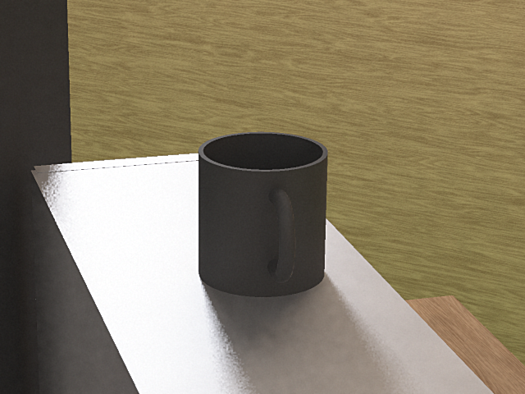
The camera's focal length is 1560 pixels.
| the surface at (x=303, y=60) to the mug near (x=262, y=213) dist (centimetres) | 272 |
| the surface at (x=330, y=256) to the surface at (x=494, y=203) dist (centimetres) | 254 |
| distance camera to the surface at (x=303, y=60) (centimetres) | 365 |
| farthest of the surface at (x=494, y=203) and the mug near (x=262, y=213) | surface at (x=494, y=203) |
